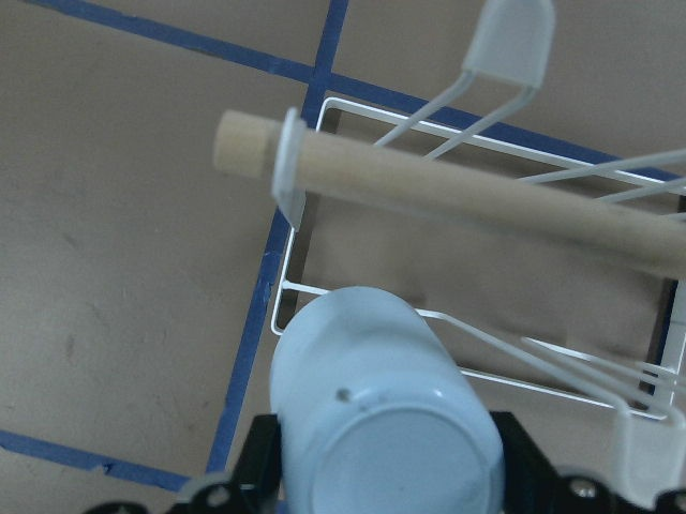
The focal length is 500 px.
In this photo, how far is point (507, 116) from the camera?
28.1 centimetres

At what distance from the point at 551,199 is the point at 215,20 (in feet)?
0.762

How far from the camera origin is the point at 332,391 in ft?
0.419

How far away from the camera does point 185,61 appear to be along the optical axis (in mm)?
271

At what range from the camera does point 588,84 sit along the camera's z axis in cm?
28.2

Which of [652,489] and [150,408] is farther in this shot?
[150,408]

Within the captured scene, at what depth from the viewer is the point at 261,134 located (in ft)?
0.342

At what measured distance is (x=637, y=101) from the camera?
284 mm

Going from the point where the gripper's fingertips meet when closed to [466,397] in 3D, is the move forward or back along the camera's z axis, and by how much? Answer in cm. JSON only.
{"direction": "back", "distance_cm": 3.2}

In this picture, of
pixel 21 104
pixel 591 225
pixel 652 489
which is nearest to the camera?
pixel 591 225

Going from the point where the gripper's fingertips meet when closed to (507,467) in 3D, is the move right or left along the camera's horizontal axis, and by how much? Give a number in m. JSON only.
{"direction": "right", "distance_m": 0.031}

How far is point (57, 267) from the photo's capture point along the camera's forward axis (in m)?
0.269

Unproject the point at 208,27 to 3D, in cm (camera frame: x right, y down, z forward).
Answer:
(-7.4, -12.7, 27.1)

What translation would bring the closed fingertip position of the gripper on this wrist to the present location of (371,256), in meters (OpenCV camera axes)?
(0.003, -0.059, 0.118)

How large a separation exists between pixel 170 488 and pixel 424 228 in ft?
0.659

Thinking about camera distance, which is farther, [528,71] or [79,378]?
[79,378]

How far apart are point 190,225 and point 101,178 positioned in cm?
5.4

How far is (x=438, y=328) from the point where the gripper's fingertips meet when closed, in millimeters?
128

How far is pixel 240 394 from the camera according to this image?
27.5 cm

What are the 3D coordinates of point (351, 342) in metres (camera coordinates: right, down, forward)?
(0.002, 0.025, 0.149)

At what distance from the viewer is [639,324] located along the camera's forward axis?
0.943 feet

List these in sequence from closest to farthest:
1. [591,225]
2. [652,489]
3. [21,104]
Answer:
1. [591,225]
2. [652,489]
3. [21,104]

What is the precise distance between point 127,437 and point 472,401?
0.217 m

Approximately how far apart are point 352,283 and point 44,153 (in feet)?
0.593

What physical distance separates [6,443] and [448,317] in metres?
0.251

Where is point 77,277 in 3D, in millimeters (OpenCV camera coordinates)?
(-144, 10, 269)

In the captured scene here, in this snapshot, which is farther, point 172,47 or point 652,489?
point 172,47
